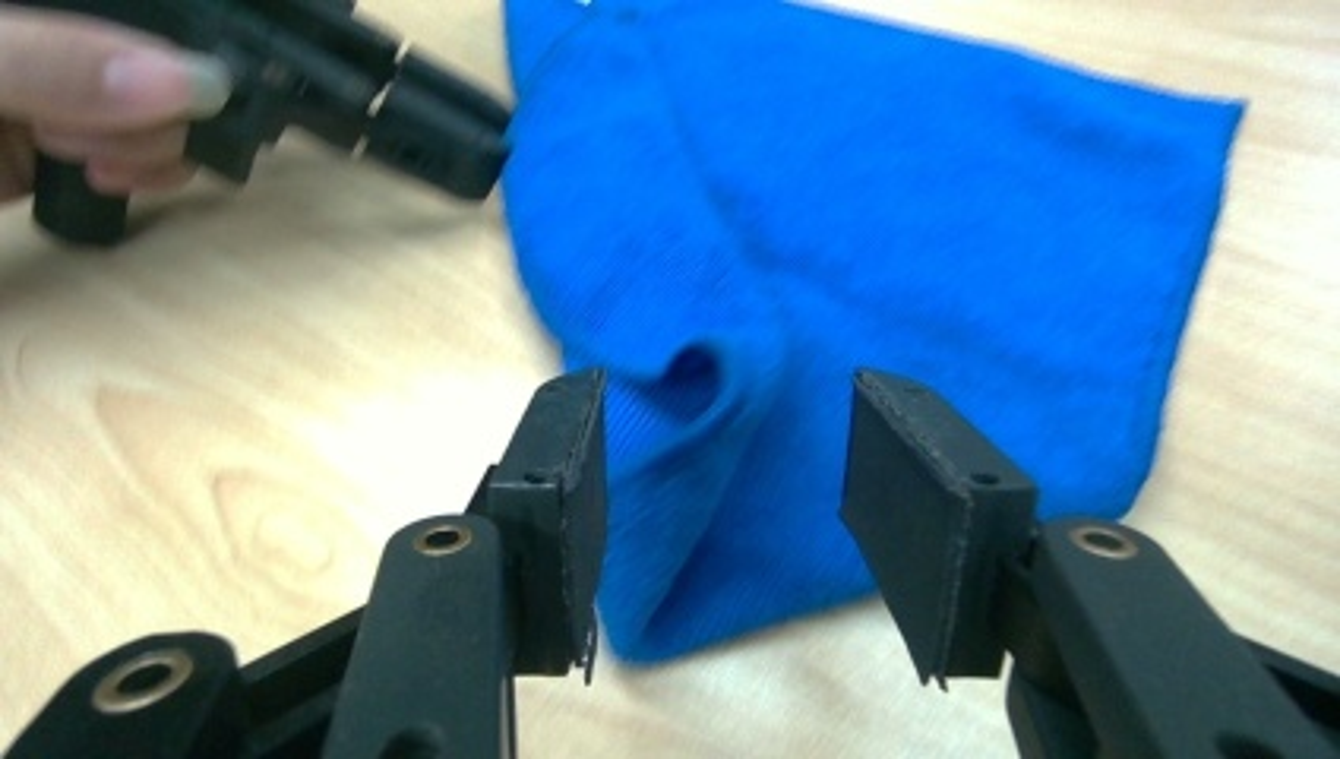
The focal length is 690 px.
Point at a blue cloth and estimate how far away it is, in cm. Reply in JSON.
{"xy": [826, 194], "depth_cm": 22.0}
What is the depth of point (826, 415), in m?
0.169
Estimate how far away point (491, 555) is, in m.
0.065
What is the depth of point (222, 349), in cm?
20.5
